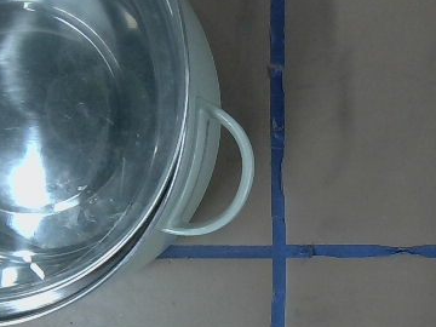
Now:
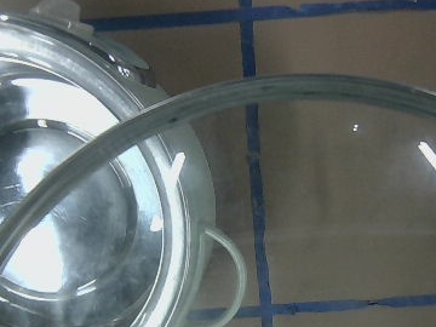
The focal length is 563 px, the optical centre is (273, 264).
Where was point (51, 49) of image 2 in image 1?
out of view
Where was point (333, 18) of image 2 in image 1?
out of view
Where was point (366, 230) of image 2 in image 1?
[399, 163]
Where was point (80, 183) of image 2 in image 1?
moved
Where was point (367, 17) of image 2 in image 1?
out of view
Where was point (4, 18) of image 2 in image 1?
out of view
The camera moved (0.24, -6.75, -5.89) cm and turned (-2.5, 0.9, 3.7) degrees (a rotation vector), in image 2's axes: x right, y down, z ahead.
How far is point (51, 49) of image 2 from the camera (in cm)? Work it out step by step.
In image 1: out of view, so can't triangulate
Depth ≈ 31.1 cm
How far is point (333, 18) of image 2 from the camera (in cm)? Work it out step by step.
In image 1: out of view, so can't triangulate
Depth ≈ 42.9 cm
